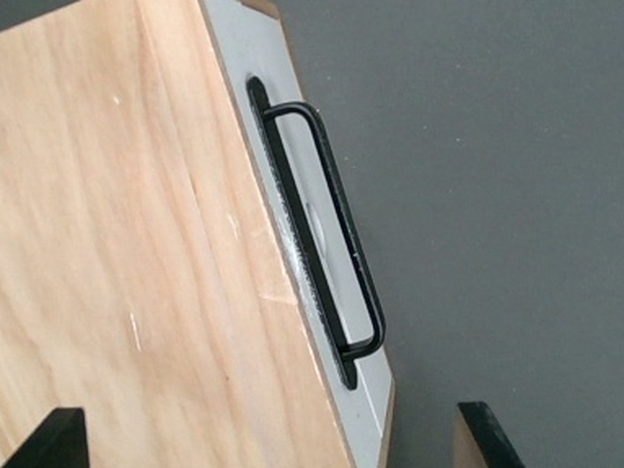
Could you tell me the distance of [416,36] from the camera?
20.09 inches

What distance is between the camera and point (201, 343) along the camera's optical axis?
1.201ft

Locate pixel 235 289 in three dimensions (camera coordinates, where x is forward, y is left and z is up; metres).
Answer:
(0.355, 0.043, -0.031)

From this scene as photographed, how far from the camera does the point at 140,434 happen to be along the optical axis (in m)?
0.387

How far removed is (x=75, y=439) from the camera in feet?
0.486

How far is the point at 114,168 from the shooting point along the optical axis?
351 mm

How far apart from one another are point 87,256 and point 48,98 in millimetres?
92

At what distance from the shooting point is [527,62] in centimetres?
50.0

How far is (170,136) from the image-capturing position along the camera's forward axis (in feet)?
1.119

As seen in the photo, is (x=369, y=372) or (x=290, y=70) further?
(x=290, y=70)

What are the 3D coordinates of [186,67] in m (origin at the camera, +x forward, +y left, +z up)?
(0.331, 0.066, 0.088)

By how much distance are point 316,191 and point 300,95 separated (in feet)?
0.447

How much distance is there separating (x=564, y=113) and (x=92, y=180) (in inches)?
14.39

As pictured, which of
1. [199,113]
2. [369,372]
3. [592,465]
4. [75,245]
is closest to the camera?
[199,113]

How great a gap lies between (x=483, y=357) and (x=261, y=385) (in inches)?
10.47

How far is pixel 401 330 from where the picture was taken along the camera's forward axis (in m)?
0.568

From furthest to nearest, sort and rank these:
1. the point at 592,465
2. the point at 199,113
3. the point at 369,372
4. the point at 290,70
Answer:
the point at 592,465, the point at 290,70, the point at 369,372, the point at 199,113

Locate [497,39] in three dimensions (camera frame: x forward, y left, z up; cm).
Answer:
(50.0, -14.9, 15.6)

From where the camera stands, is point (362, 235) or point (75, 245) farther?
point (362, 235)

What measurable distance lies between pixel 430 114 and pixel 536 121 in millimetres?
85

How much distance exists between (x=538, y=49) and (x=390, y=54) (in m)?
0.118

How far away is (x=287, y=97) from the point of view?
47.4cm

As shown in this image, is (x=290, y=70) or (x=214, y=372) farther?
(x=290, y=70)
